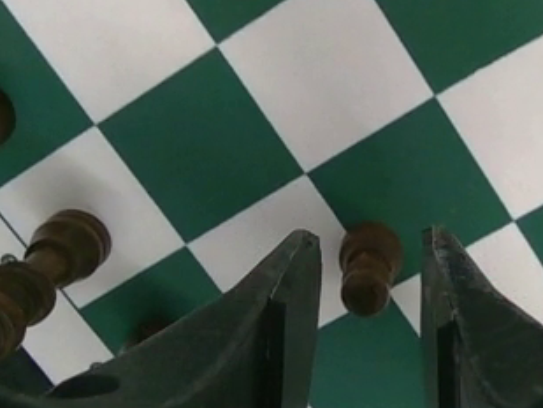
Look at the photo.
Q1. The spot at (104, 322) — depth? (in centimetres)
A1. 21.4 centimetres

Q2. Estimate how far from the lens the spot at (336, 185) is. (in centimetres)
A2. 18.6 centimetres

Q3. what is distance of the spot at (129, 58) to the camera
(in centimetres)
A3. 18.6 centimetres

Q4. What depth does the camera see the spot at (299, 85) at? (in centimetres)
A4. 17.9 centimetres

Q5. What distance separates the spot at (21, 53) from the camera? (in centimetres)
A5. 19.1 centimetres

